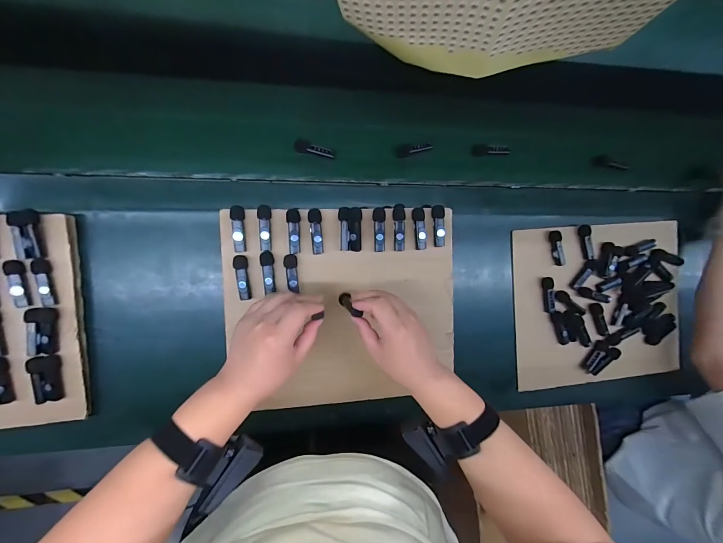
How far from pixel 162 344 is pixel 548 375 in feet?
2.181

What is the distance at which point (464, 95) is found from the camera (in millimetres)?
522

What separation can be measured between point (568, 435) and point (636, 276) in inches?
15.59

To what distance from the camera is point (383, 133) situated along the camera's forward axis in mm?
583

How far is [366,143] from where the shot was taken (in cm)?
58.7

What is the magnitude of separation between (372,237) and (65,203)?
0.444 meters

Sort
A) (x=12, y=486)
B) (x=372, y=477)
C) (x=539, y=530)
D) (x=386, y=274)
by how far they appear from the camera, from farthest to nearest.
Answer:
(x=12, y=486), (x=386, y=274), (x=372, y=477), (x=539, y=530)

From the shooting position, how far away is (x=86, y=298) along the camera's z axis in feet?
1.580

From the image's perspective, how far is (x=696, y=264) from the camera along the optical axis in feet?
2.044

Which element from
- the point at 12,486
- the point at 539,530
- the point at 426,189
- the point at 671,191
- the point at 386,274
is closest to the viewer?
the point at 539,530

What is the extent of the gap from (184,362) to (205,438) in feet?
0.751

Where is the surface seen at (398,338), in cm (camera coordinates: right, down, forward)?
(4.0, 7.3, 35.1)

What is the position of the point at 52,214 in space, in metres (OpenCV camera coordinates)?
(-0.425, -0.078, 0.440)

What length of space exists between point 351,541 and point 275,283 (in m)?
0.309

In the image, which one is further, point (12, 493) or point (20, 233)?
point (12, 493)

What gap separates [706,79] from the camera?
57.9cm

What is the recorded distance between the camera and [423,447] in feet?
1.237

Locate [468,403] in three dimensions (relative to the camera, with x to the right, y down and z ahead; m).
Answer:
(0.120, 0.149, 0.360)

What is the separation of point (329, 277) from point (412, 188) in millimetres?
218

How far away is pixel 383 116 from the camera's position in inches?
22.67

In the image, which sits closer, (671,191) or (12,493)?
(671,191)

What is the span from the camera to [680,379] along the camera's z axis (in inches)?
25.56

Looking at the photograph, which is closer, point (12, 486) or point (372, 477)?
point (372, 477)
